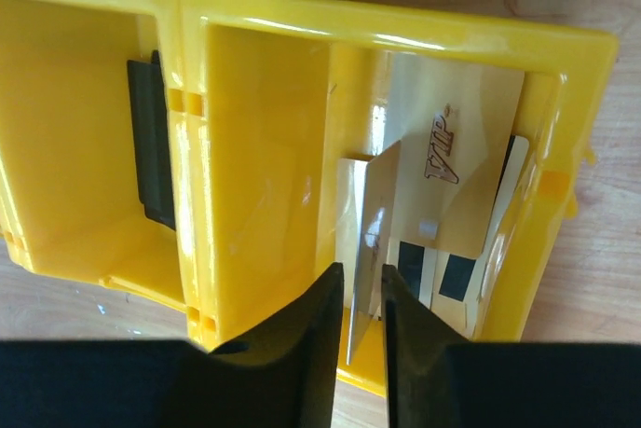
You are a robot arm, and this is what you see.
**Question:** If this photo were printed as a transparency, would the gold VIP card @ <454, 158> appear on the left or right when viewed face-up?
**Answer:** right

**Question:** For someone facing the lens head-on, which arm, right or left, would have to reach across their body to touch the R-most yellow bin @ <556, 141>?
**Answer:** right

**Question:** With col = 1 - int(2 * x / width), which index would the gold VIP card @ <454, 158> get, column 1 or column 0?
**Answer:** column 0

